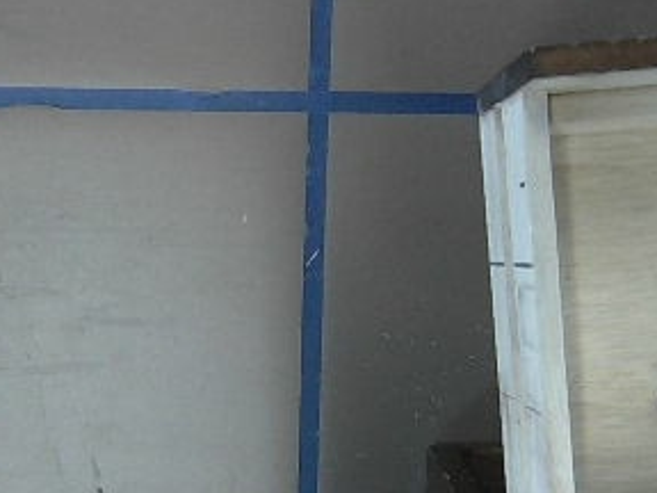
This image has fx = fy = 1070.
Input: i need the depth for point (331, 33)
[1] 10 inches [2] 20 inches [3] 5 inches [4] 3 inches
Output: 2
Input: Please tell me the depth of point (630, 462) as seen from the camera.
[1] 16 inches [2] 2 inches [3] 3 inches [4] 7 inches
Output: 1
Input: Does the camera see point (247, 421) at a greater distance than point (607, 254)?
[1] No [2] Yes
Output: 2
